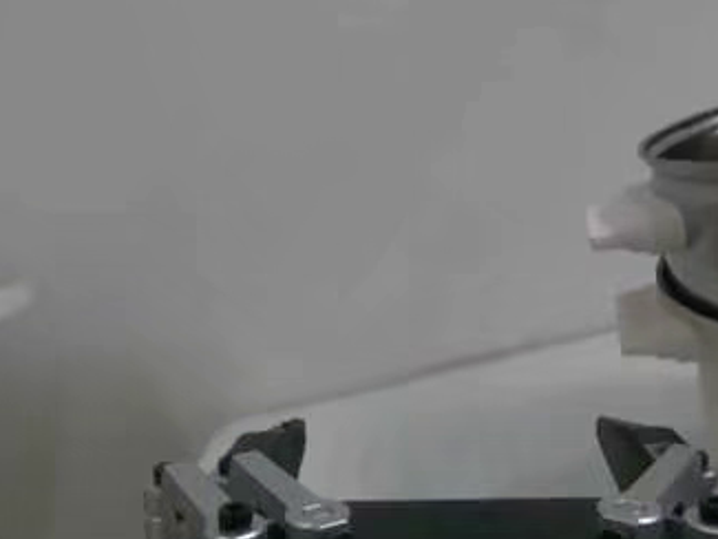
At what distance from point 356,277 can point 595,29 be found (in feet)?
1.103

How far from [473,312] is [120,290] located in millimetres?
373

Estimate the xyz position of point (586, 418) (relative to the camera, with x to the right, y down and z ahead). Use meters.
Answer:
(0.183, 0.119, 0.573)

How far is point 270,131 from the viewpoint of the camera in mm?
733

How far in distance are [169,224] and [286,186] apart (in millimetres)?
130

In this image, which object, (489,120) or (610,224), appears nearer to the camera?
(610,224)

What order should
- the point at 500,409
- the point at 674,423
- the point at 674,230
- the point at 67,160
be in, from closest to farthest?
the point at 674,230 < the point at 674,423 < the point at 500,409 < the point at 67,160

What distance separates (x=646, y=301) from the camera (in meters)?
0.388

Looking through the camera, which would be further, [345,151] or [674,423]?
[345,151]

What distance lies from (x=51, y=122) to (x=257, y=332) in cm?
29.6

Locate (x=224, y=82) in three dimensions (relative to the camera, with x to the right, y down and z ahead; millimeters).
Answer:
(-131, -183, 727)

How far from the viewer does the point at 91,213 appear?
773mm

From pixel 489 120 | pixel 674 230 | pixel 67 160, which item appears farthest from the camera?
pixel 67 160

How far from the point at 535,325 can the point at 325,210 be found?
0.809 feet

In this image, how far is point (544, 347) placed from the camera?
73.7cm

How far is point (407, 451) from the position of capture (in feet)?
1.996

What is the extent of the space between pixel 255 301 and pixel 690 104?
0.478 metres

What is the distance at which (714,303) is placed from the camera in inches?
12.67

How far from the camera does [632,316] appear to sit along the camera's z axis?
38.0cm

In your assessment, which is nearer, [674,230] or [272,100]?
[674,230]

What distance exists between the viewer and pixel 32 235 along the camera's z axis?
785 mm

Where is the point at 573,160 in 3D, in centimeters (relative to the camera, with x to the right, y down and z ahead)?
(21.2, -10.8, 70.6)

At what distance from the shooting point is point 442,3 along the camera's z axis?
0.686 meters
